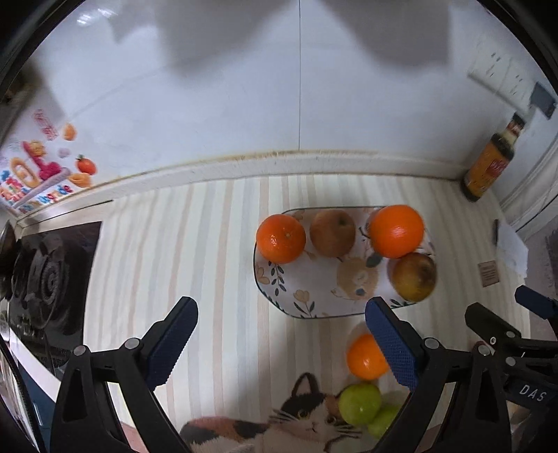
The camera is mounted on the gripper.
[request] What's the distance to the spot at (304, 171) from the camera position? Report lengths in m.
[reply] 0.37 metres
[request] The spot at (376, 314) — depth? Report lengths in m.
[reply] 0.10 metres
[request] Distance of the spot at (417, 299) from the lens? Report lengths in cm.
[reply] 22 centimetres
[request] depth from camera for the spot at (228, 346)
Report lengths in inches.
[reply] 10 inches
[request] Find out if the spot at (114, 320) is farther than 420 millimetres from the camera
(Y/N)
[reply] N
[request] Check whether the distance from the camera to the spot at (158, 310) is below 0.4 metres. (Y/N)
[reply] Y
